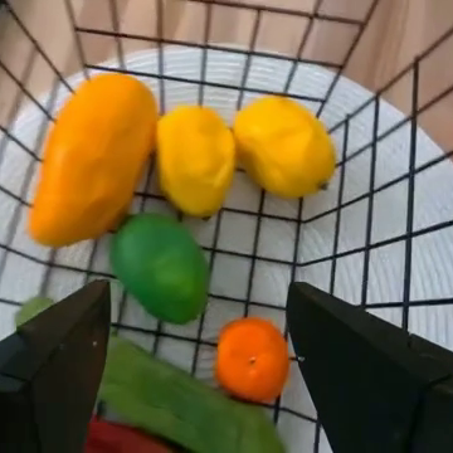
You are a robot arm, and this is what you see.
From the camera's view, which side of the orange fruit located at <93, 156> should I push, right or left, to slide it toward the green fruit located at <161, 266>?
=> left
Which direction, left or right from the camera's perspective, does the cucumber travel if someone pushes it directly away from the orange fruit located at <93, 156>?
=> right
